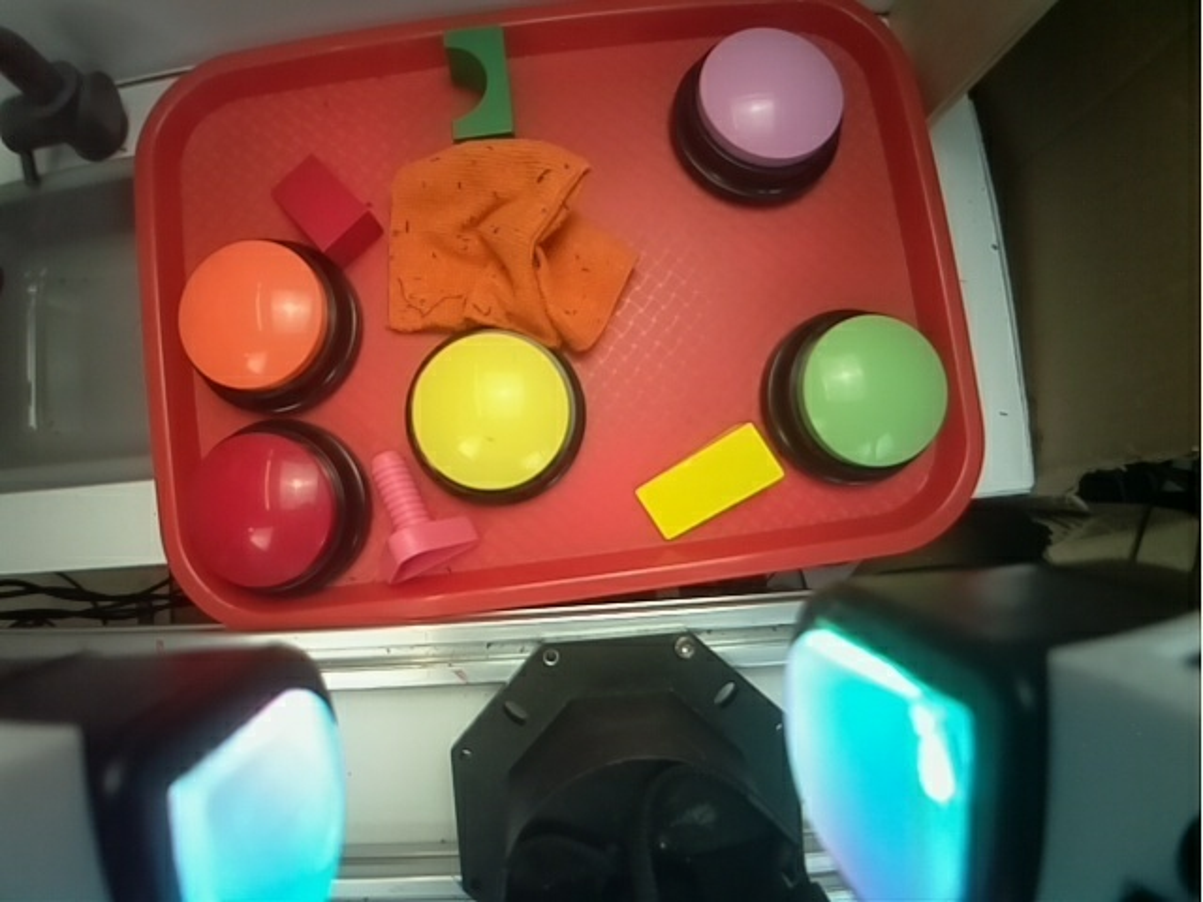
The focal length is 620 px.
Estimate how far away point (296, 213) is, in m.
0.306
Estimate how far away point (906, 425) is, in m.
0.280
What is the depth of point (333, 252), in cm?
30.5
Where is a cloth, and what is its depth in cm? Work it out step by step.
Position in the image: (491, 248)
Edges: (392, 227), (633, 254)
Size in pixels = √((633 − 392)² + (254 − 227)²) = 243 px
Physical size ≈ 12.2 cm
Distance = focal length × physical size ÷ size in pixels = 620 × 12.2 ÷ 243 = 31.1 cm
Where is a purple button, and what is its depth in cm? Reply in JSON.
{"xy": [771, 93], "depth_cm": 28.4}
